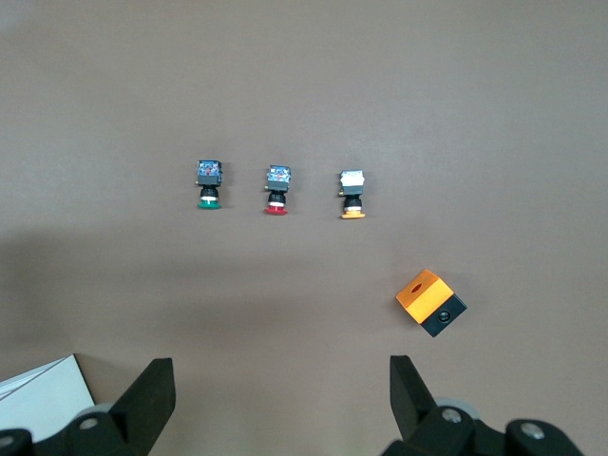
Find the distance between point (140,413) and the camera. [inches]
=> 4.7 in, roughly.
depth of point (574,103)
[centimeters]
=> About 60.0 cm from the camera.
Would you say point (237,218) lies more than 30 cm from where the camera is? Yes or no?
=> Yes
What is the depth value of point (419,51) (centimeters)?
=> Somewhere near 60.0 cm.
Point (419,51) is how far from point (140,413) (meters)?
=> Around 0.642 m, point to point.
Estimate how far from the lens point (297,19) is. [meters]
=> It's 0.600 m away.
